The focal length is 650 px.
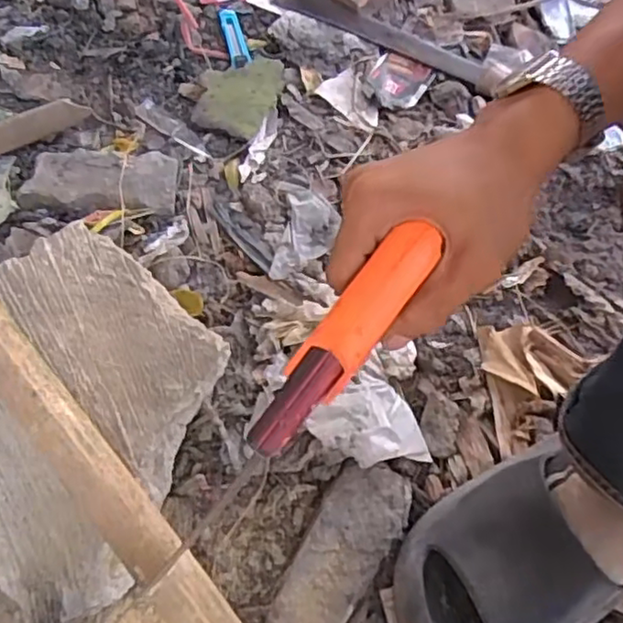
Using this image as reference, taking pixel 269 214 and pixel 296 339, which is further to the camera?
pixel 269 214

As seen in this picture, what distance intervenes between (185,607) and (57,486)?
5.48 inches

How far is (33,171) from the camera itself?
672 millimetres

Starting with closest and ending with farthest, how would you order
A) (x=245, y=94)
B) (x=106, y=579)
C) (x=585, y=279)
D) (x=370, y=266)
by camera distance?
(x=370, y=266) < (x=106, y=579) < (x=585, y=279) < (x=245, y=94)

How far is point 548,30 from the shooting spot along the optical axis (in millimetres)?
819

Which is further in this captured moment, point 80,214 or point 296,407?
point 80,214

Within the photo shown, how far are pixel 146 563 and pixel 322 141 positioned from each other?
473mm

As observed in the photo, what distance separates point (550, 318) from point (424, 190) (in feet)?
1.24

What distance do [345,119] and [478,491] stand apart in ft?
1.40

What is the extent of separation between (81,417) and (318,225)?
1.018 feet

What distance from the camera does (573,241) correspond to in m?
0.68

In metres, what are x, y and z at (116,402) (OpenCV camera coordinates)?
(-0.160, 0.074, 0.528)

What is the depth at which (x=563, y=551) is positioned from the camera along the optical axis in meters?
0.49

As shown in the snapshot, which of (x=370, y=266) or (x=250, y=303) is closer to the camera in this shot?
(x=370, y=266)

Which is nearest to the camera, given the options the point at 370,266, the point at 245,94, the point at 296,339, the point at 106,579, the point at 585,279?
the point at 370,266

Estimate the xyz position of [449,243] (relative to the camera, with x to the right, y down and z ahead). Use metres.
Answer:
(0.065, -0.034, 0.315)

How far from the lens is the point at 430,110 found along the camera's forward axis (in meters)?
0.75

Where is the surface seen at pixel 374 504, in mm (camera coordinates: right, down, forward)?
(48, 150, 534)

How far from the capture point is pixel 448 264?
0.32 m

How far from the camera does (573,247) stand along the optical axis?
2.232 ft

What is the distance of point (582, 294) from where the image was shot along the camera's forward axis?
0.66 m

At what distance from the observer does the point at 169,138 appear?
2.309ft

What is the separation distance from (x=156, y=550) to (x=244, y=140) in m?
0.43
